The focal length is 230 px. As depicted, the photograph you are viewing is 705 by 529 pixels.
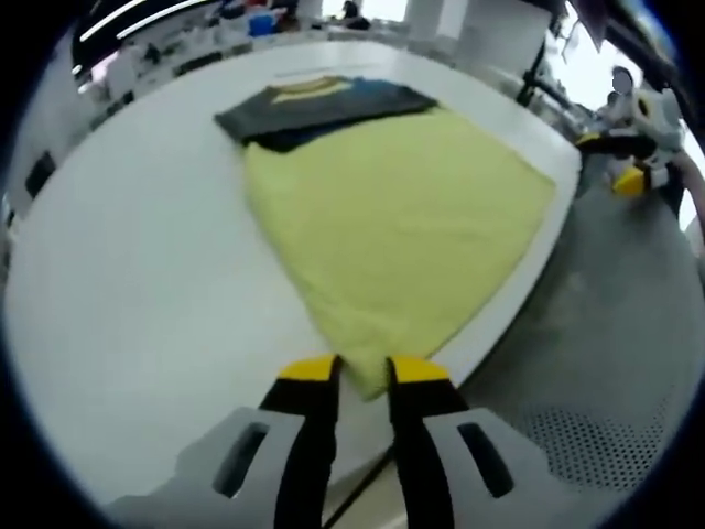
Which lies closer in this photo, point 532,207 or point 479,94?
point 532,207

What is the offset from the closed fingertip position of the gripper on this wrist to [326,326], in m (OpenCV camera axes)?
(-0.017, -0.011, 0.006)

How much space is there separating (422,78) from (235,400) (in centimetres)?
68.4

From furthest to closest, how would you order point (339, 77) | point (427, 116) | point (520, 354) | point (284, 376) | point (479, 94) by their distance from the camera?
1. point (479, 94)
2. point (339, 77)
3. point (427, 116)
4. point (520, 354)
5. point (284, 376)

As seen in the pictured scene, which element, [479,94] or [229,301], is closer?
[229,301]

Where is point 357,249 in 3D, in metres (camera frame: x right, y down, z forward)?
(-0.002, -0.006, 0.159)

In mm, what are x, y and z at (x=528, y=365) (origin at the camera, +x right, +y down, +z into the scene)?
(144, 91, 147)

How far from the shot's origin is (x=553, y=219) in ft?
0.715

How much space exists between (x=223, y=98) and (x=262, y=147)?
0.263m

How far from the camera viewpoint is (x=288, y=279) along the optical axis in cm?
14.4

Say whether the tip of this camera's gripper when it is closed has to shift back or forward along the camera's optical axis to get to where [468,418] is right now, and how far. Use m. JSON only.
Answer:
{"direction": "back", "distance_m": 0.066}

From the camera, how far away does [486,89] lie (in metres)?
0.541

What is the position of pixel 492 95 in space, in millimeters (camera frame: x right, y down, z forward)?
(415, -510, 510)

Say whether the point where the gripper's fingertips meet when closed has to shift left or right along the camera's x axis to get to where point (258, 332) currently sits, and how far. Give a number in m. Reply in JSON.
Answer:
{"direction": "left", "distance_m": 0.058}

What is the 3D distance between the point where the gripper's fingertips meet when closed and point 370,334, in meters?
0.013

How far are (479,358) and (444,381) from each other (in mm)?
65

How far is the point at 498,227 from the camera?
0.190m

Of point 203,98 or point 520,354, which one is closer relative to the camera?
point 520,354

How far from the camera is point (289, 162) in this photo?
0.663 feet

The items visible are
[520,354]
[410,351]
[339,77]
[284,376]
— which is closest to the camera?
[284,376]

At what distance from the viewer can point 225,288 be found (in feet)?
0.450

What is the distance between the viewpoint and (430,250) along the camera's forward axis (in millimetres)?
166

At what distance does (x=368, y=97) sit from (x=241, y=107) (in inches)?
7.84

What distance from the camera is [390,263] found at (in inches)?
6.14

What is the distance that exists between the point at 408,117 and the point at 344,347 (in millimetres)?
307

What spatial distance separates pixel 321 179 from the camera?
19.2cm

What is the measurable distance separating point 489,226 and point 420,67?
683mm
